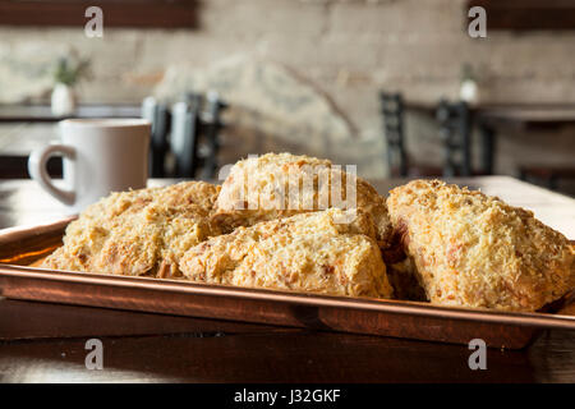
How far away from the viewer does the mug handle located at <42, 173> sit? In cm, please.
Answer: Its depth is about 88.7 cm.
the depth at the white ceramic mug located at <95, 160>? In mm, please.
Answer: Depth: 914 mm.
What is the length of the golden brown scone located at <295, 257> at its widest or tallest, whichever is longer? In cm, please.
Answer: Somewhere around 12.6 cm.
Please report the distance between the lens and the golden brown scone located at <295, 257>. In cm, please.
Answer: Depth: 62.6 cm.
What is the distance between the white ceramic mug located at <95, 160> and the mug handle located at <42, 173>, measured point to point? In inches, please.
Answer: Best guess: 2.0 in.
